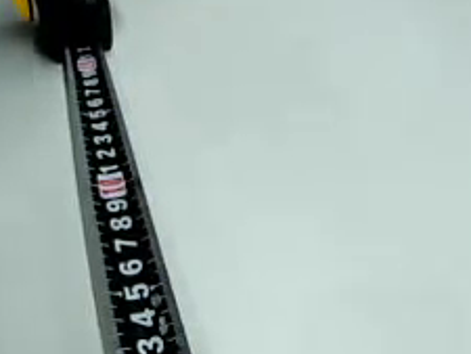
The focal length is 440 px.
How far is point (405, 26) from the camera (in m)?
0.274
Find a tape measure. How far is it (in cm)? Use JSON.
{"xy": [147, 344], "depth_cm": 13.4}
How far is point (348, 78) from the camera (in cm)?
23.7
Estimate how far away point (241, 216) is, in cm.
18.1
